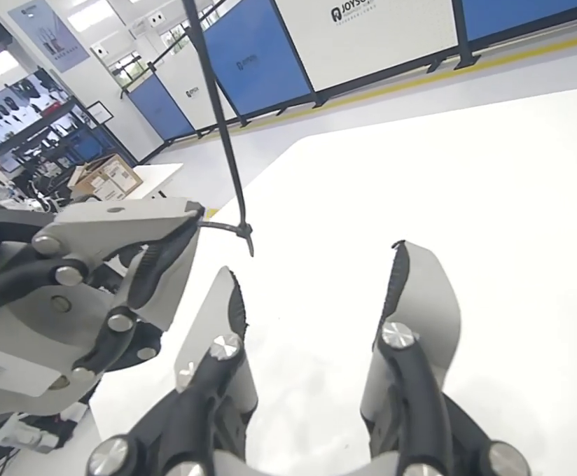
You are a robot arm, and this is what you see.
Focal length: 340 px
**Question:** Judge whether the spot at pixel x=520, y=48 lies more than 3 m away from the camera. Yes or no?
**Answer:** No.

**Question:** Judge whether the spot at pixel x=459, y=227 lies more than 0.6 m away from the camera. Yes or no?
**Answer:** No.

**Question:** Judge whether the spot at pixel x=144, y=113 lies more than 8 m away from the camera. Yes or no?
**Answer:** No.

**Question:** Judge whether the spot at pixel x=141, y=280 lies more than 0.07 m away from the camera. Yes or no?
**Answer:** Yes.

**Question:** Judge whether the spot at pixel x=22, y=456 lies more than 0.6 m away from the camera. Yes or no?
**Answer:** Yes.

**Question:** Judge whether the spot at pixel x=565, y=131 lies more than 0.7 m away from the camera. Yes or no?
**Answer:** No.

